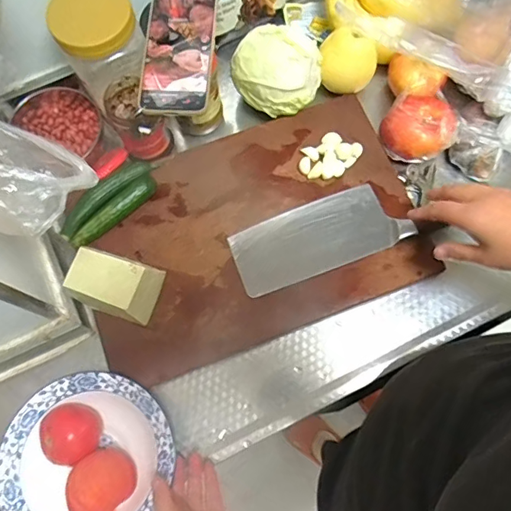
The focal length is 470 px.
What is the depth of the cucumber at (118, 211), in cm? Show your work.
Edge pixels: (73, 247), (154, 179)
True size: about 13.0 cm
Size in pixels = sqrt((154 - 73)^2 + (247 - 179)^2) = 106 px
Depth = focal length * true size / size in pixels = 470 * 13.0 / 106 = 57.6 cm
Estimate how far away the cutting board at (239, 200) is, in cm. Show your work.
Edge pixels: (94, 319), (406, 195)
True size: about 41.6 cm
Size in pixels = sqrt((406 - 94)^2 + (319 - 195)^2) = 336 px
Depth = focal length * true size / size in pixels = 470 * 41.6 / 336 = 58.2 cm
